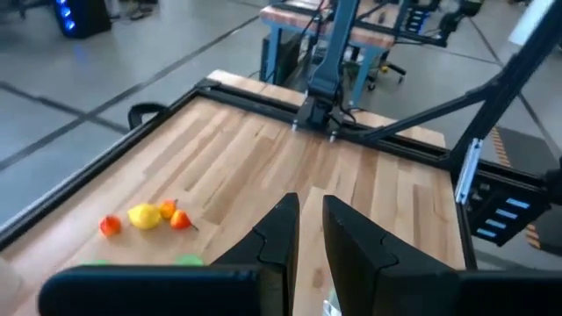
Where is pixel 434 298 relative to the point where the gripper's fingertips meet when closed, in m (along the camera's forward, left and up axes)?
(-0.070, -0.011, 0.000)

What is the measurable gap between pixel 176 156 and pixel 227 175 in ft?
0.42

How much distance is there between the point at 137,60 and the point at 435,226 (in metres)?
3.04

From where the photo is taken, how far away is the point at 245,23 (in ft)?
13.16

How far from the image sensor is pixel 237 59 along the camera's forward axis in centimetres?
307.8

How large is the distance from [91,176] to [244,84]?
1.704ft

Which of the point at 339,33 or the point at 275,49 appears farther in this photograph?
the point at 275,49

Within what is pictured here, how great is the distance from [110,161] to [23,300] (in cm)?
27.9

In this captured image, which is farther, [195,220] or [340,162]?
[340,162]

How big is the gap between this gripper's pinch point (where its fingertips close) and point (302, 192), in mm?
499

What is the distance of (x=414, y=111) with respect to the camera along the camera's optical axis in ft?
8.51

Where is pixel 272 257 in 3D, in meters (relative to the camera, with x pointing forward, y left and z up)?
(0.061, 0.002, -0.021)

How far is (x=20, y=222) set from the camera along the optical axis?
0.46 m

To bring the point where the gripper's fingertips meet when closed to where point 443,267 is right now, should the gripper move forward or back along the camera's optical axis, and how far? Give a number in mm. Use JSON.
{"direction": "back", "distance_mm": 52}

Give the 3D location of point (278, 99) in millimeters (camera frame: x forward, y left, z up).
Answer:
(850, 12, 182)

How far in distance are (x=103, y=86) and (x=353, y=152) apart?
2.43 m

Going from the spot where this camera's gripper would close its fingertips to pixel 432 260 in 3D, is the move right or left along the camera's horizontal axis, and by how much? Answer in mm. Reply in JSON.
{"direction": "right", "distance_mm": 22}

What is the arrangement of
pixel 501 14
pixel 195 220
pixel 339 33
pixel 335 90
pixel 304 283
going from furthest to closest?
pixel 501 14
pixel 335 90
pixel 339 33
pixel 195 220
pixel 304 283

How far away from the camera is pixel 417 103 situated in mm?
2720

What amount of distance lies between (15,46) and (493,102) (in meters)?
3.77

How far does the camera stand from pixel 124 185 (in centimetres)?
56.0

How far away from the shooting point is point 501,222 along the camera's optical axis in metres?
0.73

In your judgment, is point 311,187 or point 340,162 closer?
point 311,187

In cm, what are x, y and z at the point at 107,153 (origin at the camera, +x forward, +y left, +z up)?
(60.0, 37.2, 1.6)

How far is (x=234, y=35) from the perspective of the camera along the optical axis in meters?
3.58

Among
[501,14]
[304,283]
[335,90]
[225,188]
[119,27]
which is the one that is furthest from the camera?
[501,14]

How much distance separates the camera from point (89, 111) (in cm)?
209.0
